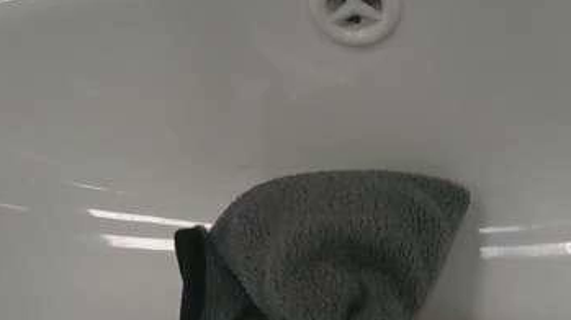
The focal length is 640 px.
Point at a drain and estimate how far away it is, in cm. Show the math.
Position in the image: (354, 4)
Edges: (311, 4), (398, 4)
Span in the image = 398 − 311 = 87 px
Physical span ≈ 2.7 cm
Distance = focal length × physical span ÷ span in the image = 640 × 2.7 ÷ 87 = 19.9 cm
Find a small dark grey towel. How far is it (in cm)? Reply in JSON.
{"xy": [318, 265], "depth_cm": 17.5}
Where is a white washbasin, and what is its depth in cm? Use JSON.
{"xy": [17, 106], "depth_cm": 25.4}
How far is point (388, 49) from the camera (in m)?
0.20
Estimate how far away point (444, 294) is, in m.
0.23
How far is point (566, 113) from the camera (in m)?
0.20
